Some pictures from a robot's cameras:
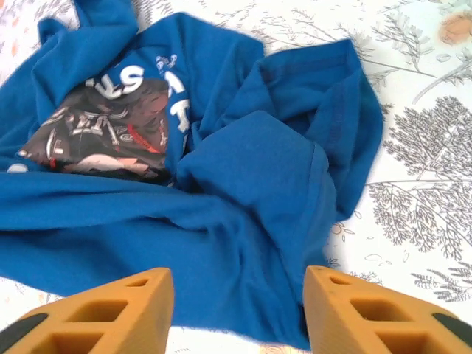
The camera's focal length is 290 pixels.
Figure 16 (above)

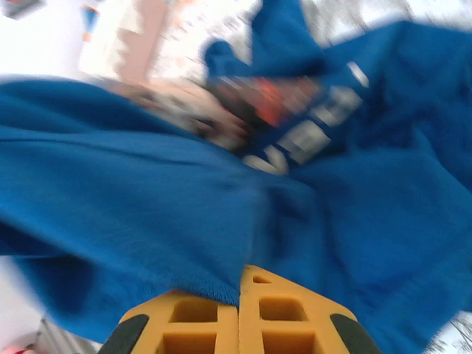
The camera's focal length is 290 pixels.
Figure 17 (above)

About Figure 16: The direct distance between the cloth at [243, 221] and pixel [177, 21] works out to 20.8 centimetres.
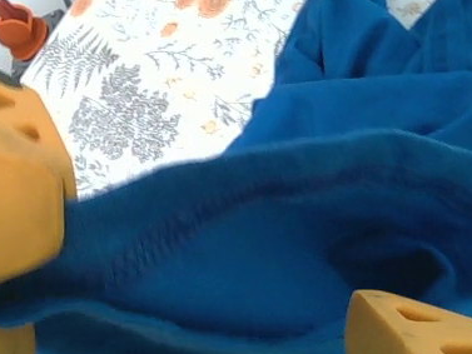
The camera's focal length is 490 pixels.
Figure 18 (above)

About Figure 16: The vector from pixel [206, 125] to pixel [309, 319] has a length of 19.1 centimetres.
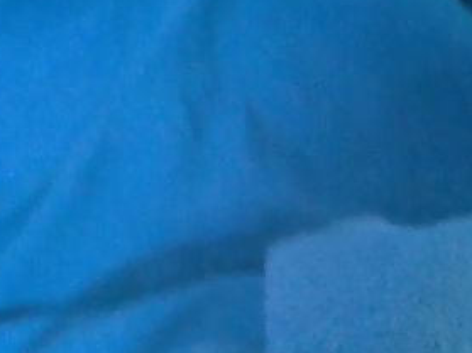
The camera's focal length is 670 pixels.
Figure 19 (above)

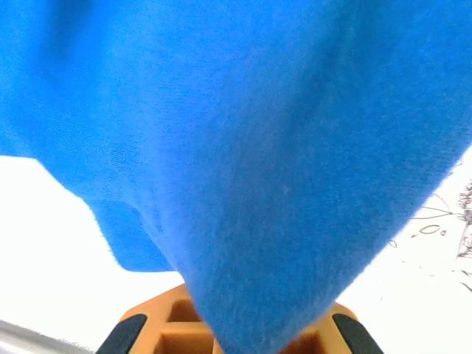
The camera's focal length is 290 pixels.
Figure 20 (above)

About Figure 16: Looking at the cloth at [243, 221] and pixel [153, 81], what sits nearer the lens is the cloth at [243, 221].
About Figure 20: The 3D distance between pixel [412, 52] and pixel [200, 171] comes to 8.6 centimetres.
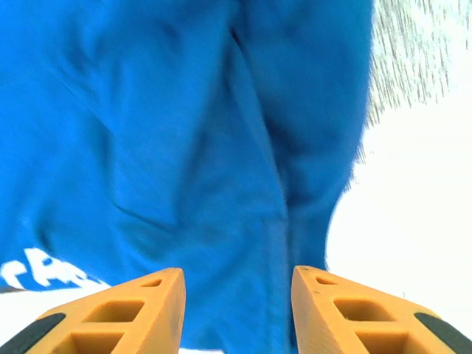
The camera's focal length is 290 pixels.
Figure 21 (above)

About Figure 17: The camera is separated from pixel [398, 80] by 21.3 centimetres.
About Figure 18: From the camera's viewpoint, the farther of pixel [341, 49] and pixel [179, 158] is pixel [179, 158].
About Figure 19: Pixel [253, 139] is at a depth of 22.9 centimetres.
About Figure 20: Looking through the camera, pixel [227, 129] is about 11.7 centimetres away.
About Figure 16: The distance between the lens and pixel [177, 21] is 28.3 centimetres.
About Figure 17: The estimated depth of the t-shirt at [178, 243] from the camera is 8.0 centimetres.
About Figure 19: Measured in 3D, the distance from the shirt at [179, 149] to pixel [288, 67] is 4.9 centimetres.
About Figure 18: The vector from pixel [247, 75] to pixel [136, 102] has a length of 12.4 centimetres.
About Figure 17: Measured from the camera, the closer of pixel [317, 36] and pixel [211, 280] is pixel [211, 280].
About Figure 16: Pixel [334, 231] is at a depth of 22.3 centimetres.
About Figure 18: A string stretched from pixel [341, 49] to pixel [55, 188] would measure 31.7 centimetres.
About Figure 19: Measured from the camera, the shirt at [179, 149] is 24.1 centimetres away.
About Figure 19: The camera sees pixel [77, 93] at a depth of 26.0 centimetres.
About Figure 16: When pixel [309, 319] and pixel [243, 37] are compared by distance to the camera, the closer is pixel [309, 319].
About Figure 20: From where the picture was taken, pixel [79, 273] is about 19.3 centimetres away.
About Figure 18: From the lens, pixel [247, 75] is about 42.8 centimetres away.
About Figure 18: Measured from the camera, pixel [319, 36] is 37.9 centimetres away.
